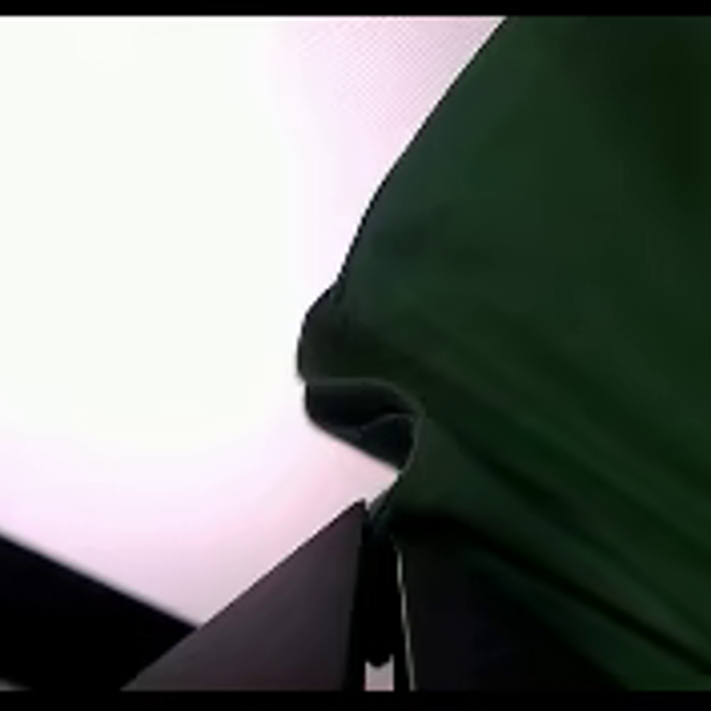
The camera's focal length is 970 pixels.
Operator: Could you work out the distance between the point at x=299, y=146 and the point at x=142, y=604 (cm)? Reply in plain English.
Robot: Looks like 14.6 cm.
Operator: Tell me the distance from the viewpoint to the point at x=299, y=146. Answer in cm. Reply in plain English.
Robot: Around 28.2 cm.
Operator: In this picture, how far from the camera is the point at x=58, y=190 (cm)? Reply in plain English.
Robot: The camera is 26.0 cm from the point at x=58, y=190.
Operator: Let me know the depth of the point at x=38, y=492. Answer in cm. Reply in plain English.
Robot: Estimated at 27.9 cm.
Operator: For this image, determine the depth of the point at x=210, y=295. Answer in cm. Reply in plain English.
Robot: About 28.3 cm from the camera.
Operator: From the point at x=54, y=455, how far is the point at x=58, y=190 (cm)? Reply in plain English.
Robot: approx 7.6 cm
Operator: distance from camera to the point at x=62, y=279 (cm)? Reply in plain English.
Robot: Around 26.8 cm.
